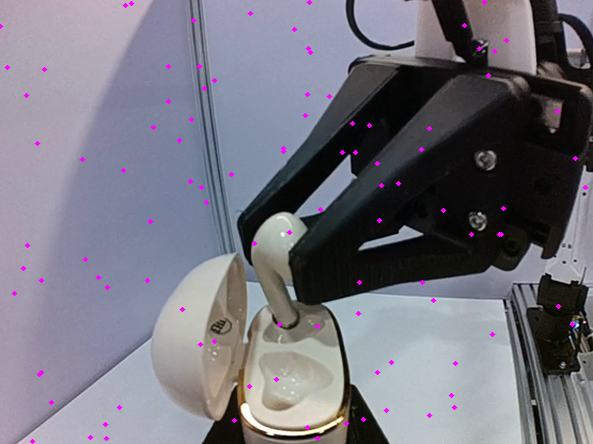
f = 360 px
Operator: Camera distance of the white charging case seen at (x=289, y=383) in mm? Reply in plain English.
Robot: Maybe 70mm.
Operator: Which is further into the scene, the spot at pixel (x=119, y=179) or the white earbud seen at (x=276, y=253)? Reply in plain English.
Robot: I think the spot at pixel (x=119, y=179).
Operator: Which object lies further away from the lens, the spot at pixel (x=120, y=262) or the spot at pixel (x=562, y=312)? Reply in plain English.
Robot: That's the spot at pixel (x=120, y=262).
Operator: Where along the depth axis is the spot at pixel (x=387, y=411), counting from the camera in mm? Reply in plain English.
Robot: Approximately 468mm.
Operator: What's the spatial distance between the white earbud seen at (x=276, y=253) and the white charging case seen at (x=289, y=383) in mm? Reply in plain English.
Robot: Estimated: 32mm.
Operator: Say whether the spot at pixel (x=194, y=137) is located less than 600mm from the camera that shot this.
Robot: No
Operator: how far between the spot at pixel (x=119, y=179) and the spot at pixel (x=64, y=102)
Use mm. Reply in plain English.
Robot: It comes to 186mm.
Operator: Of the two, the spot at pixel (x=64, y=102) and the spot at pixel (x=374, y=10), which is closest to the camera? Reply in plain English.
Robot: I'd say the spot at pixel (x=64, y=102).
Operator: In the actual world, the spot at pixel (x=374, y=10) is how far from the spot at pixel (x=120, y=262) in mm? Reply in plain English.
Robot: It comes to 726mm.
